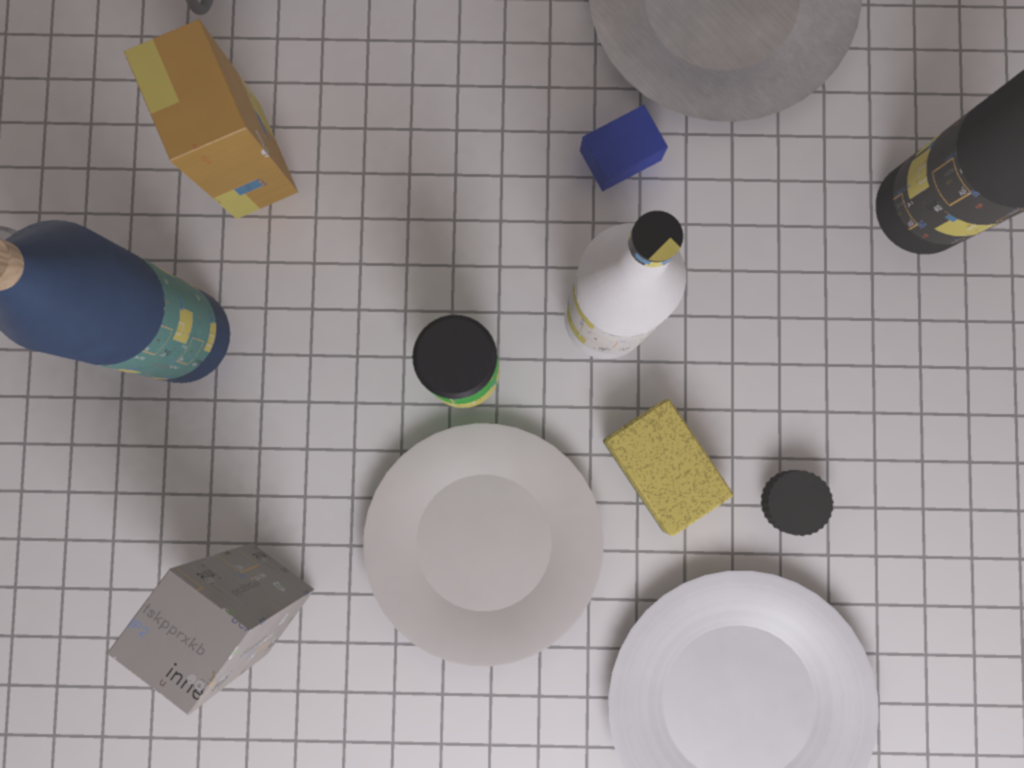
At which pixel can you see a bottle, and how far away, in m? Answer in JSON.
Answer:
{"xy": [626, 285], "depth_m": 0.596}

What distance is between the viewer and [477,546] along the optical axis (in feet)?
2.65

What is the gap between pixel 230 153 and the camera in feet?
2.31

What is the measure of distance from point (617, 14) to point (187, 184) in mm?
426

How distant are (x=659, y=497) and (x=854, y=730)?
26.2cm

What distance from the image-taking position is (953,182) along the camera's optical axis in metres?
0.70

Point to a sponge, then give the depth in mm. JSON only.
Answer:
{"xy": [668, 467], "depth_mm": 776}

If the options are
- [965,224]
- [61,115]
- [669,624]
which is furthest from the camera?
[61,115]

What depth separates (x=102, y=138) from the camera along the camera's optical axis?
844mm

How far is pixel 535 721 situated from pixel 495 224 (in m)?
0.44

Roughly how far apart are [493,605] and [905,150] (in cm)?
55.9

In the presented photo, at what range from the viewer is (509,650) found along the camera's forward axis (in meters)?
0.79

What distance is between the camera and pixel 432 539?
80.8 cm

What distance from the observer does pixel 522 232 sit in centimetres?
83.5

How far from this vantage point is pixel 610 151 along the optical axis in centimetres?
80.2

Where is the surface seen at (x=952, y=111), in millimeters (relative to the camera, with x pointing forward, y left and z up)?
(843, -407, 252)

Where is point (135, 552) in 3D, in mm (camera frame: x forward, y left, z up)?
(812, 335, -150)

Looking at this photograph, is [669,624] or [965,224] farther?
[669,624]
